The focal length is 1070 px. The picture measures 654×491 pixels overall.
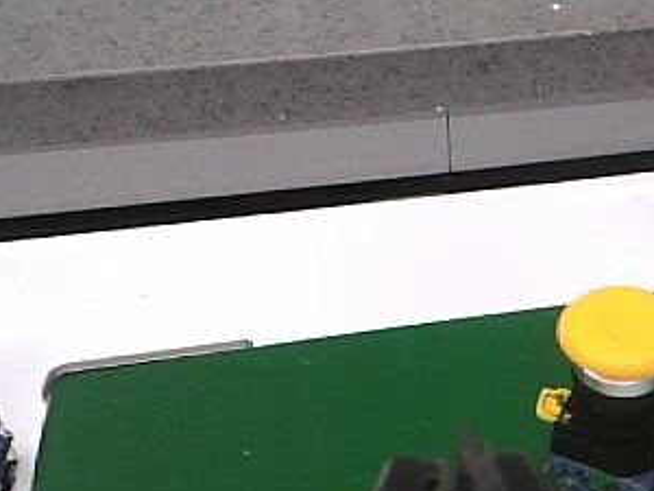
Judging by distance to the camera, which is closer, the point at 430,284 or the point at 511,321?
the point at 511,321

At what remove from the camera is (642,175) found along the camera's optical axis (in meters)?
0.606

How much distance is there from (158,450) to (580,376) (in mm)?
158

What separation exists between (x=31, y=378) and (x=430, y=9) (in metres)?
0.279

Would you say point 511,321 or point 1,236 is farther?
point 1,236

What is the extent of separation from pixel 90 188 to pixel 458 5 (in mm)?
226

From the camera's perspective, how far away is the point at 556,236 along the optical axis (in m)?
0.569

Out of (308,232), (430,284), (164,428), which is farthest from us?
(308,232)

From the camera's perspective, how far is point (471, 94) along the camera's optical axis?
571mm

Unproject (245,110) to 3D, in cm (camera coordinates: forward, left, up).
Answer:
(57.2, 4.2, 7.1)

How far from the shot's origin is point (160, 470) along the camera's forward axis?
14.88 inches

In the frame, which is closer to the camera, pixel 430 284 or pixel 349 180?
pixel 430 284

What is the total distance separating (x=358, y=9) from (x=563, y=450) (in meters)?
0.329

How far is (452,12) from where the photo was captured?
1.897 ft

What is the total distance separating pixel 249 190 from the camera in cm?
61.5

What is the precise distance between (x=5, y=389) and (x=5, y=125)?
14.0 centimetres

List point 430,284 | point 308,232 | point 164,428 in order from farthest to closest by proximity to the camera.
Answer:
point 308,232
point 430,284
point 164,428

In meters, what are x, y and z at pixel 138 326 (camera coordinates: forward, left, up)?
(0.547, 0.093, -0.040)

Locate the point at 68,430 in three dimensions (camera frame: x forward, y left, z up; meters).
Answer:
(0.398, 0.092, -0.067)

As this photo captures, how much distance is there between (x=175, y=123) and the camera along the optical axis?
57.7 cm

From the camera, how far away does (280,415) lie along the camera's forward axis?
15.46 inches

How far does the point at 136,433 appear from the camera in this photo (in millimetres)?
394

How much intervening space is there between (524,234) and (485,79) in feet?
0.281
